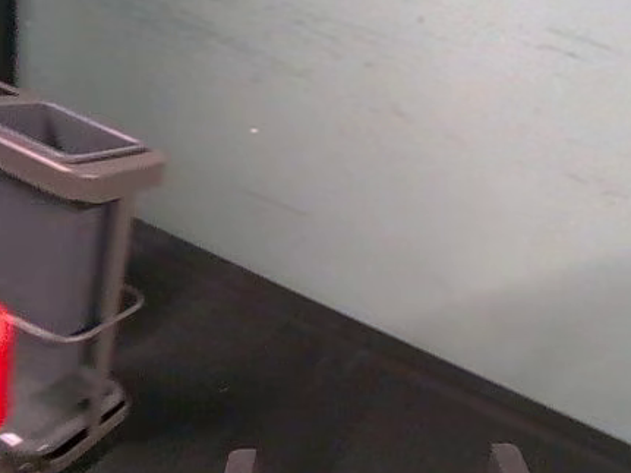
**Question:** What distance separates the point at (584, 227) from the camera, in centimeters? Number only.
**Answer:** 69.1

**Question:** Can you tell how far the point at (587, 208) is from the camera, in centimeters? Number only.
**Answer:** 68.5

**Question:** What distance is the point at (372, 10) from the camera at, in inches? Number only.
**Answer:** 28.0

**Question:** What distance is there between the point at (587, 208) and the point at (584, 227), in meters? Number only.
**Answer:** 0.024

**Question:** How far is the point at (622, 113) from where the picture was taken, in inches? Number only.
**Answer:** 25.3

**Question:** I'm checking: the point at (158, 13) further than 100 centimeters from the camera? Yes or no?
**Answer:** No.

